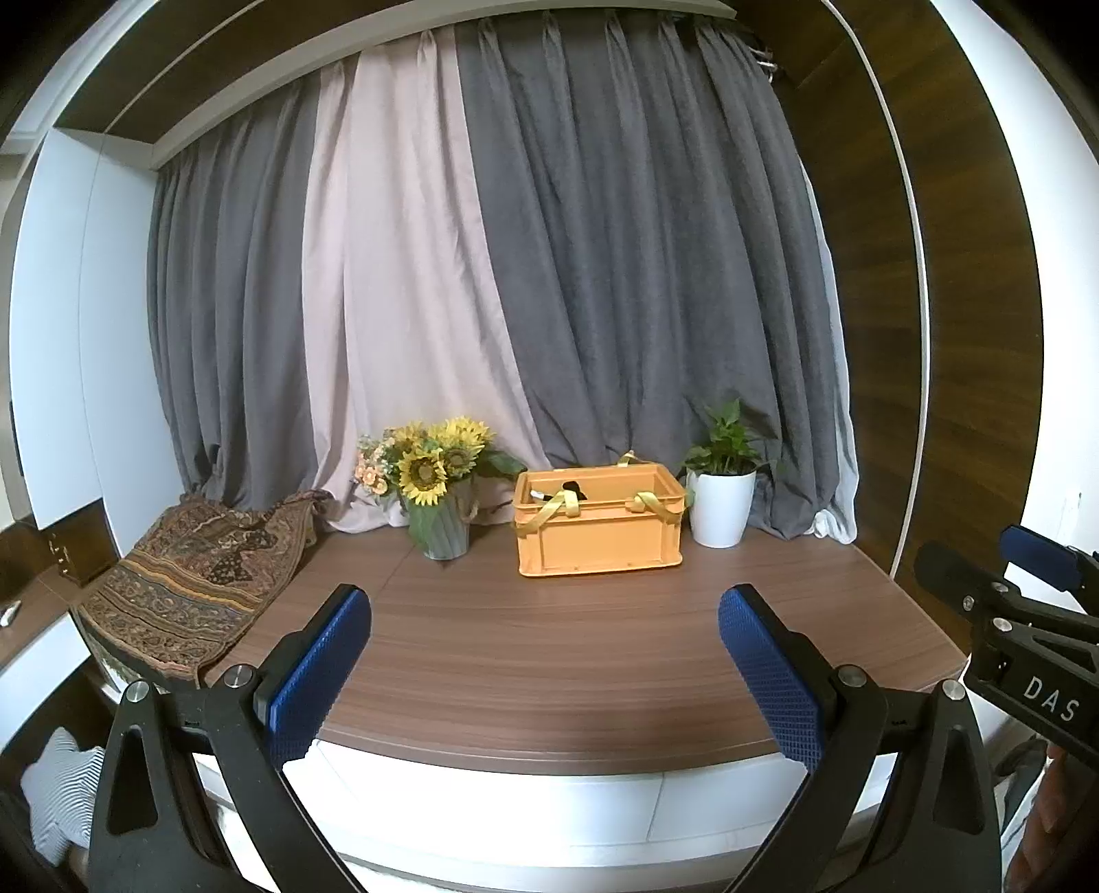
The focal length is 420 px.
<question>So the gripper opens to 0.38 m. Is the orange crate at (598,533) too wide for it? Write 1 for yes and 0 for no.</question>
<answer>0</answer>
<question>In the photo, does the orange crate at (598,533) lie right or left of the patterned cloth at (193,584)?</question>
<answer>right</answer>
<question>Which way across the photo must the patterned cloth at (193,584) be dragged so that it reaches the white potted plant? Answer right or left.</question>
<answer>right</answer>
